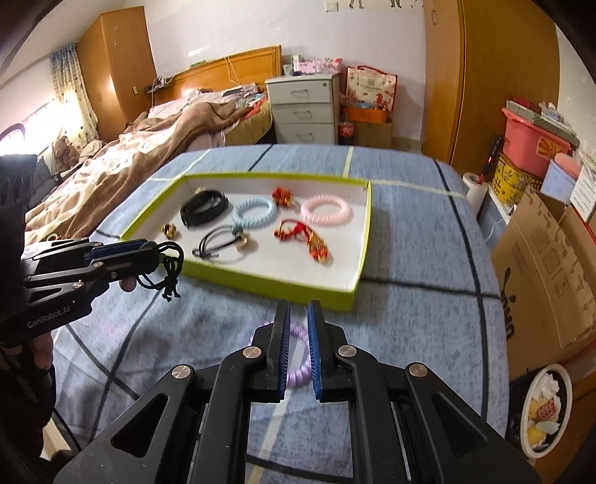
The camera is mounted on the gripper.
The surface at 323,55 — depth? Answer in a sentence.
The range from the camera to the surface at 323,55 is 119.6 centimetres.

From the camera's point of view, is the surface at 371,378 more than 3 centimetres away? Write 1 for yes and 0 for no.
1

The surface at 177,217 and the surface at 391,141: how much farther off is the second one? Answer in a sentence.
Relative to the surface at 177,217, the surface at 391,141 is further back by 123.6 centimetres.

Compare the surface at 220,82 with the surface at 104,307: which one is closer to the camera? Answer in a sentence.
Checking the surface at 220,82 against the surface at 104,307, the one with less depth is the surface at 104,307.

